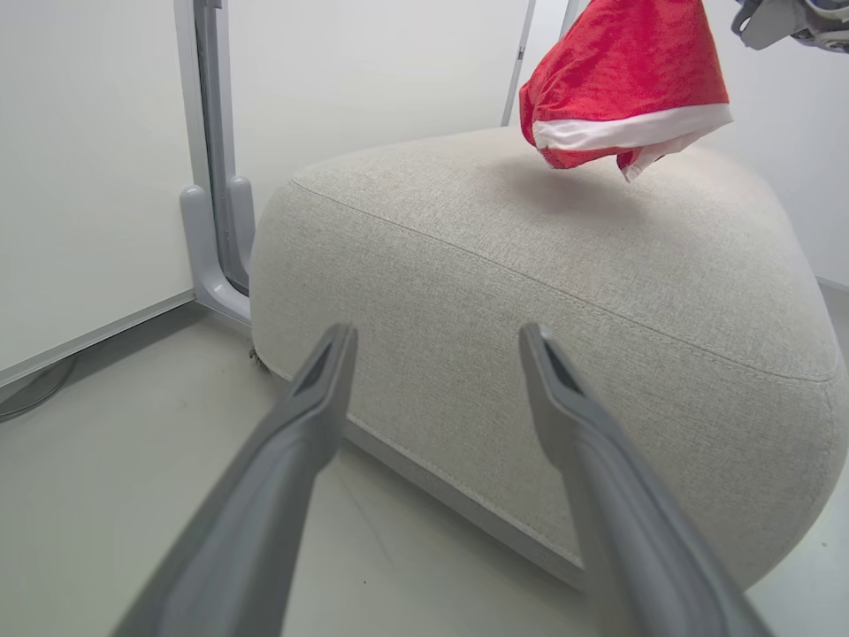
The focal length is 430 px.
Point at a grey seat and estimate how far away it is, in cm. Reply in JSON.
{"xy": [594, 265], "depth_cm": 32.6}
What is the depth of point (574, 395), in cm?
8.0
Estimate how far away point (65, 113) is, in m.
0.45
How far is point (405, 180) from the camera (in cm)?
41.6
